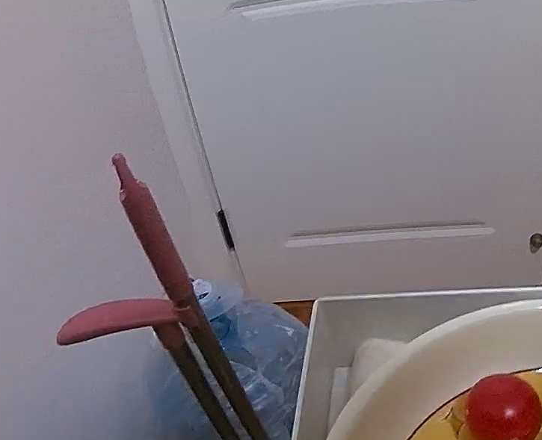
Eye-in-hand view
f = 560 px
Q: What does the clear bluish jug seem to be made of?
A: It seems to be made of clear plastic.
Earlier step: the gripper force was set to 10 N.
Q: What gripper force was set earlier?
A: The gripper force was set to 10 N.
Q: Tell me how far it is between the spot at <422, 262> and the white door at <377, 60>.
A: 50 centimetres
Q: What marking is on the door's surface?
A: Molded panel outlines
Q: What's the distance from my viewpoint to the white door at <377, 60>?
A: 105 centimetres
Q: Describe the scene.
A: A pale wall and a white door fill the background, with a clear bluish plastic jug on the floor near them. Two long tools with pinkish-red ends stand on the left. At the lower right, a cream bowl with a round red item in it sits in front of a white bin or tray.
